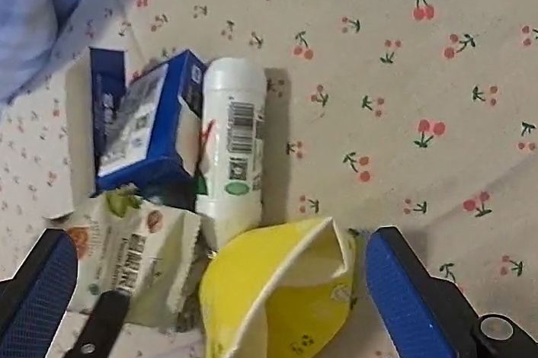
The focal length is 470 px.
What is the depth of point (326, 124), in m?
0.260
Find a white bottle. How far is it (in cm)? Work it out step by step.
Location: (235, 140)
Endpoints: (202, 152), (263, 154)
Size in pixels = √((263 − 202)² + (154 − 152)²) = 61 px
Real size ≈ 3.4 cm
Depth = focal length × real size ÷ size in pixels = 470 × 3.4 ÷ 61 = 26.2 cm
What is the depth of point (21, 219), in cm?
46.5
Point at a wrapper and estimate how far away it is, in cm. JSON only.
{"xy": [142, 254], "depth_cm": 25.6}
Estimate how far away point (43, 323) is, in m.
0.091
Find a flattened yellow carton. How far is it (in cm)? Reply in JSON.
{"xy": [281, 308], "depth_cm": 22.7}
